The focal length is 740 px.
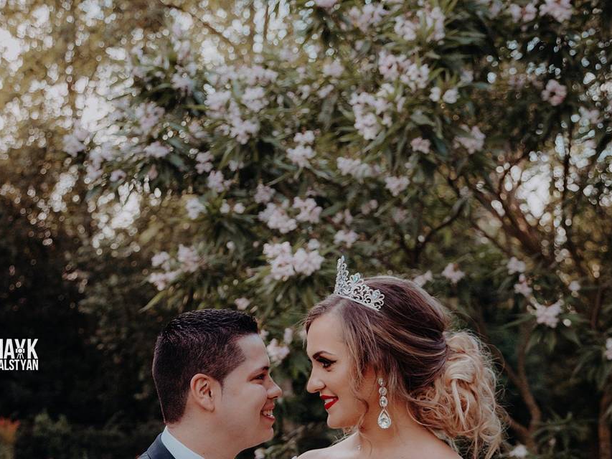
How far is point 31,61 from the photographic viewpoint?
29.5ft

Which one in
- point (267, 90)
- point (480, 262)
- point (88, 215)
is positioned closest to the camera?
point (267, 90)

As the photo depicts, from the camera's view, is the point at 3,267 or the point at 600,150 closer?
the point at 600,150

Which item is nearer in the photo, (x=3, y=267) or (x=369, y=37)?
(x=369, y=37)

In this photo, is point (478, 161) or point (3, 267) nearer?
point (478, 161)

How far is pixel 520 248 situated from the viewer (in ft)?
23.5

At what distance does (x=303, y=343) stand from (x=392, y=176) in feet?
4.85

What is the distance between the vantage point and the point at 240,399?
2276mm

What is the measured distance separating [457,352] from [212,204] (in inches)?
91.0

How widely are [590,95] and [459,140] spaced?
1210 mm

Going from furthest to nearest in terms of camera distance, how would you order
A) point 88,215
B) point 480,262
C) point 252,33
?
point 88,215, point 252,33, point 480,262

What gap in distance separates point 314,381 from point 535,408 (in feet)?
12.1

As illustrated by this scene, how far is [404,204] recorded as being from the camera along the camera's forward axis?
203 inches

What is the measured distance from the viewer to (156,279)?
489 centimetres

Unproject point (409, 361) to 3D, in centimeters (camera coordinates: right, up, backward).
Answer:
(38, -48, -269)

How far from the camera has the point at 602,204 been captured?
6.57 m

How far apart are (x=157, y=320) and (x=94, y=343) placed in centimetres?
253

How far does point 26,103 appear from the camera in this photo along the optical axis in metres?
10.8

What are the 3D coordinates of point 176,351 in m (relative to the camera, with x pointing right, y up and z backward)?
(-0.41, -0.38, -2.31)

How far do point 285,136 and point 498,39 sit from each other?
1.58 m

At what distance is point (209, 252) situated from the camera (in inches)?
201

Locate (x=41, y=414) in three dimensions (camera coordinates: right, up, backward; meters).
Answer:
(-3.76, -2.63, -10.56)

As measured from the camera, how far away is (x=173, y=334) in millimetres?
2337
